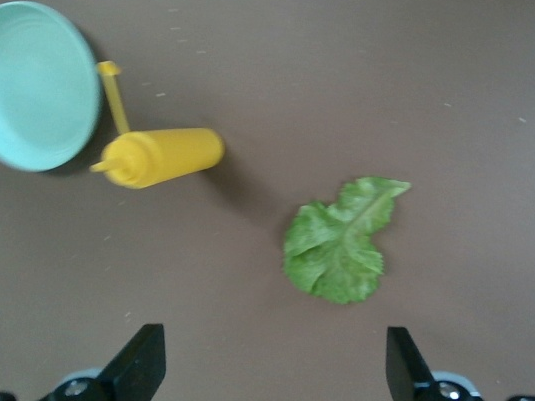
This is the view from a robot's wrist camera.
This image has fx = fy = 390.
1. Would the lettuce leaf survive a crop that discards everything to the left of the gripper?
Yes.
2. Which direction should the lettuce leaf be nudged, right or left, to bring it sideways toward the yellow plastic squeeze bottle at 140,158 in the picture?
Left.
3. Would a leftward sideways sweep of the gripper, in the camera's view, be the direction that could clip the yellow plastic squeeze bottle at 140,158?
Yes.
